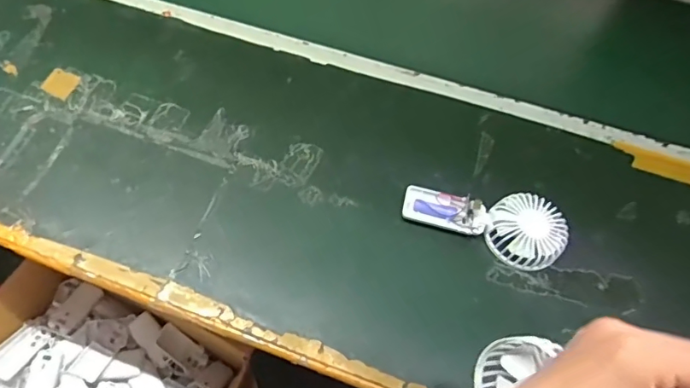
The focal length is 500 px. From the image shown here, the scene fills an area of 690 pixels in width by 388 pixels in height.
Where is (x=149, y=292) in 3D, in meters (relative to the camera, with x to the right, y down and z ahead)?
(-0.219, 0.111, 0.538)

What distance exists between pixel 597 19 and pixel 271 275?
98.6 cm

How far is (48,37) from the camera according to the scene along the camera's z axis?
693mm

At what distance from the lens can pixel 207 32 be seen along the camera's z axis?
72.2 centimetres

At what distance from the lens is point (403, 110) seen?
2.277 ft

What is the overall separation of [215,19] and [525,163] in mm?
503

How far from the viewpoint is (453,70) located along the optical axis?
1.35 metres

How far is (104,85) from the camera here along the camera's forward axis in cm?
66.5

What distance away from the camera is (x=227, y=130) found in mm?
653

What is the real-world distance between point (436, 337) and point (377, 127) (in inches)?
11.07

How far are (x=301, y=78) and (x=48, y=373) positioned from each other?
0.60 meters

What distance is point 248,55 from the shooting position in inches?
28.03

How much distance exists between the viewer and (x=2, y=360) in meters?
0.74

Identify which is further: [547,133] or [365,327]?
[547,133]

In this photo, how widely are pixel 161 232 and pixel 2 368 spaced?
417mm

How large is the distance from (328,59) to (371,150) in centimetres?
16.9

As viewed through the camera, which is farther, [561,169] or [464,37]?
[464,37]

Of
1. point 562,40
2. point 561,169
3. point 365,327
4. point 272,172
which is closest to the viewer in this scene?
point 365,327

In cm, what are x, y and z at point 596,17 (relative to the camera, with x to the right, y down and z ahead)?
(54.7, -38.9, 114.7)

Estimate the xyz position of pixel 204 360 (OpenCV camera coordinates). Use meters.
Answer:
(-0.238, 0.281, 0.822)

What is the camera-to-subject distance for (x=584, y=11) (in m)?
1.13

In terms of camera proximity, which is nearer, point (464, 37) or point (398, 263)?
point (398, 263)

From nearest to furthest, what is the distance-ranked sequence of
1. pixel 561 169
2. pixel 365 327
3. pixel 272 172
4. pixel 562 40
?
pixel 365 327 → pixel 272 172 → pixel 561 169 → pixel 562 40
